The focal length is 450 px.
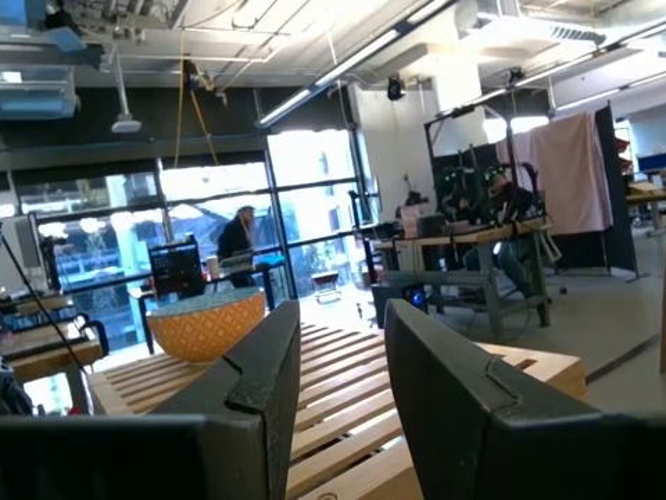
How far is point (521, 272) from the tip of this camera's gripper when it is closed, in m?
3.407

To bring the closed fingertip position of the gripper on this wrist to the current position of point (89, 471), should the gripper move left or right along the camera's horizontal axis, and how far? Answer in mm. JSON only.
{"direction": "left", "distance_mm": 24}

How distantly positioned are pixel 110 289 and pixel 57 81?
5.828 ft

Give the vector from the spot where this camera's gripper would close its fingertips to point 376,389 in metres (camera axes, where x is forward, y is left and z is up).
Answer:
(0.176, -0.022, -0.070)

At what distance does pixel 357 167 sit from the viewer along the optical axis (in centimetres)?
494.8

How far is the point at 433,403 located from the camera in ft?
0.259

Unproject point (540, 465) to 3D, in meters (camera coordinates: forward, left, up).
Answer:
(0.051, -0.023, -0.024)

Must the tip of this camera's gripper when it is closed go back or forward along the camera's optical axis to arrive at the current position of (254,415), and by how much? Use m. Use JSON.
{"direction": "back", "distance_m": 0.054}

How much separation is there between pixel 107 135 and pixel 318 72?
7.181 feet

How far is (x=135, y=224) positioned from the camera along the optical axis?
4.103 meters

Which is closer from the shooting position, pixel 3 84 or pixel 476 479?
pixel 476 479

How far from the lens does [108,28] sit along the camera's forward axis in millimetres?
3119

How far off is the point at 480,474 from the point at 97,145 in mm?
4639

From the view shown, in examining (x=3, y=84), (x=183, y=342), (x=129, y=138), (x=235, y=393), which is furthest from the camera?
(x=129, y=138)

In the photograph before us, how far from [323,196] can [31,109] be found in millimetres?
2801

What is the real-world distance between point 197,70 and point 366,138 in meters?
1.841

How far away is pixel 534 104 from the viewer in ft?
16.613

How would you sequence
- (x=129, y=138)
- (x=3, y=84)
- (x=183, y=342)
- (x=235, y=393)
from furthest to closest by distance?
(x=129, y=138)
(x=3, y=84)
(x=183, y=342)
(x=235, y=393)

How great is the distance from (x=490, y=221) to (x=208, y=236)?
269.8 cm

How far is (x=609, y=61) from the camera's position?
181.20 inches

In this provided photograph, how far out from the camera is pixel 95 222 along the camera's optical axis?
3.959 metres

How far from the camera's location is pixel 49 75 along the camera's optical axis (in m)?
3.512

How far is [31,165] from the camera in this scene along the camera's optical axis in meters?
3.789

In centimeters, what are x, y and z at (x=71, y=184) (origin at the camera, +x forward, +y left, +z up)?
(391.2, 235.1, 59.3)

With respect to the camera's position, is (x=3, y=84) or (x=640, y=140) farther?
(x=640, y=140)

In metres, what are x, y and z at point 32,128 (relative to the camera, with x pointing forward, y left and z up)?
(3.812, 2.651, 1.072)

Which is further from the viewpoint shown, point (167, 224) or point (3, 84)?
point (167, 224)
